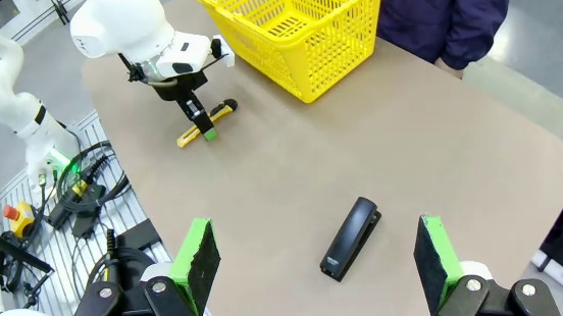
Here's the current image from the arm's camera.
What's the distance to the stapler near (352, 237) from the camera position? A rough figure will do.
The estimated depth of the stapler near (352, 237) from the camera is 19 inches.
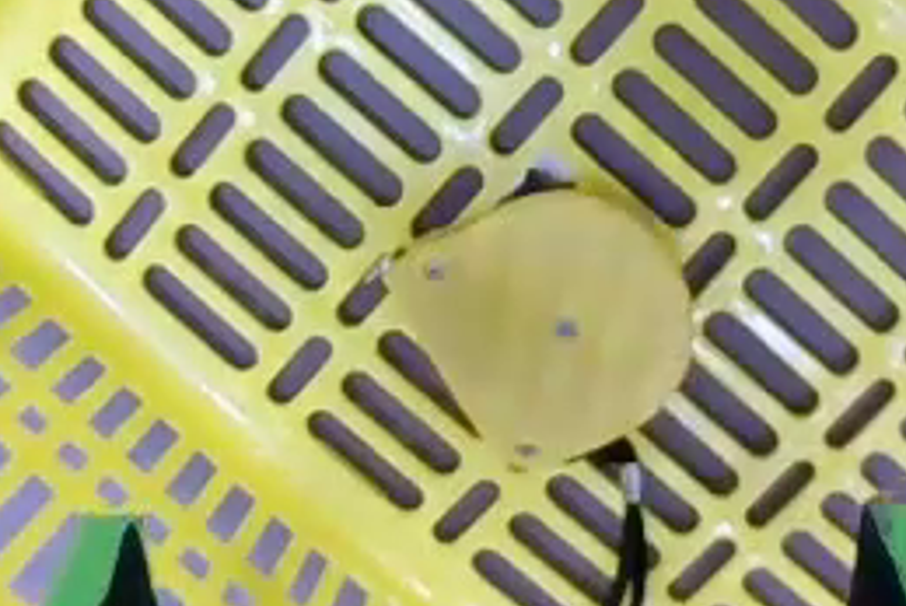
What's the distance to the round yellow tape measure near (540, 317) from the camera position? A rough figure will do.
The estimated depth of the round yellow tape measure near (540, 317) from the camera is 11 inches.
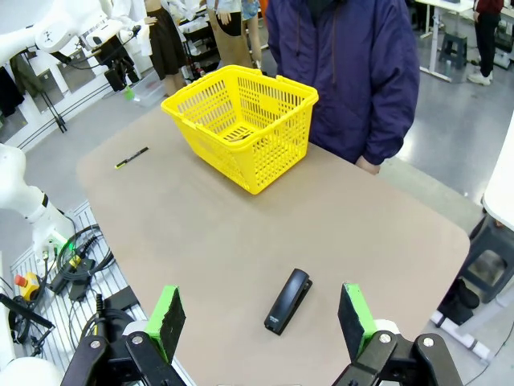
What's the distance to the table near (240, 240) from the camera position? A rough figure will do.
The estimated depth of the table near (240, 240) from the camera is 25 inches.
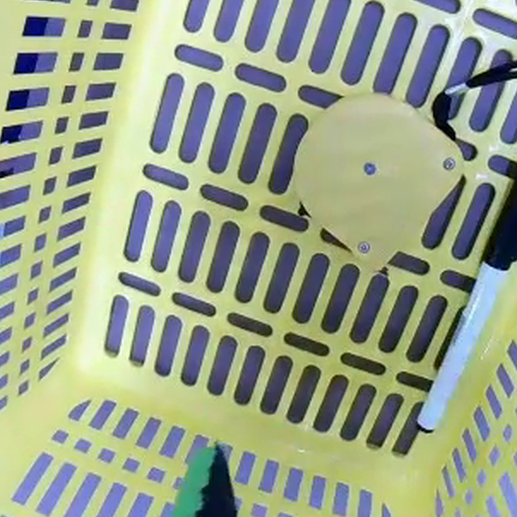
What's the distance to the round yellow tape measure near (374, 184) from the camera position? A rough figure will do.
The estimated depth of the round yellow tape measure near (374, 184) from the camera is 9 inches.
